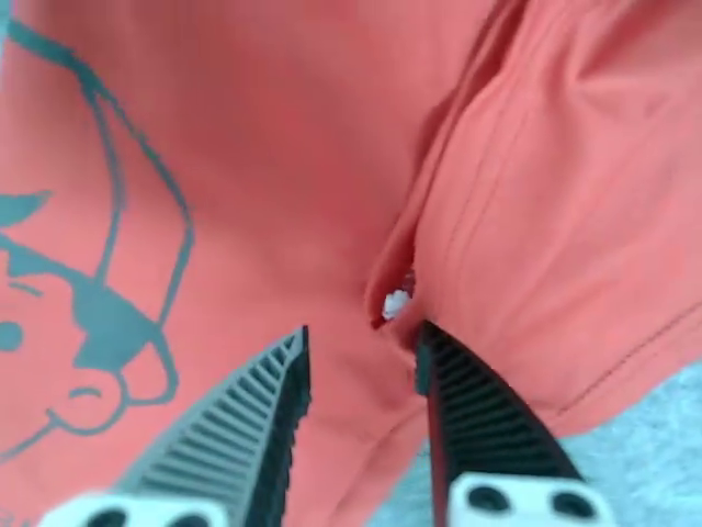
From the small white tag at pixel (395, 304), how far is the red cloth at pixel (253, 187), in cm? distance from the small white tag at pixel (395, 304) to the red cloth at pixel (253, 187) is roughly 4.9 centimeters
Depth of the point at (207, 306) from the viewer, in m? The depth of the point at (207, 306) is 0.135 meters.
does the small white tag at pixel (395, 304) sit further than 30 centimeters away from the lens no
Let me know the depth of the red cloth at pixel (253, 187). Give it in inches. The red cloth at pixel (253, 187) is at a depth of 4.9 inches.
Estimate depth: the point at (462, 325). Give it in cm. The z-distance from the camera to the point at (462, 325) is 13.8 centimeters.
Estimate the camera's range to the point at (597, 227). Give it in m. Relative to the camera, the point at (597, 227) sits at a depth of 0.129 meters.
